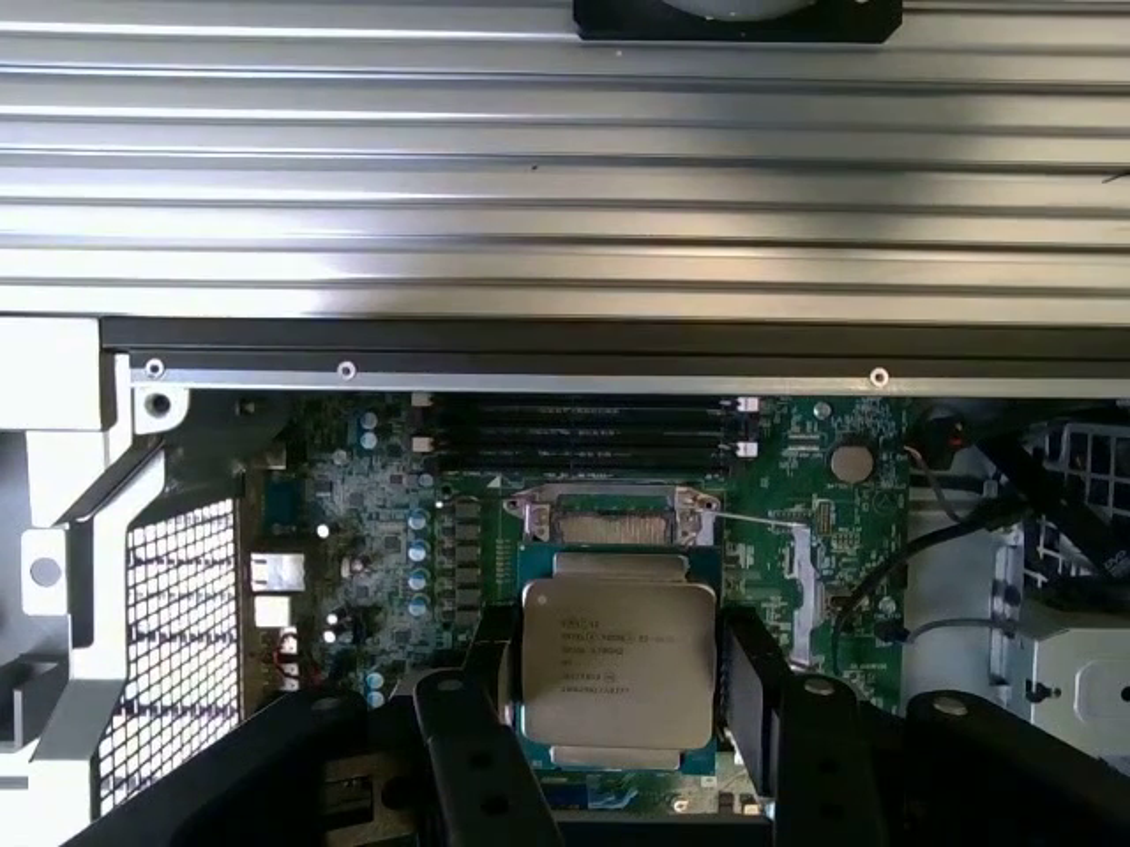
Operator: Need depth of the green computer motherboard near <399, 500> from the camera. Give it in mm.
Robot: 334
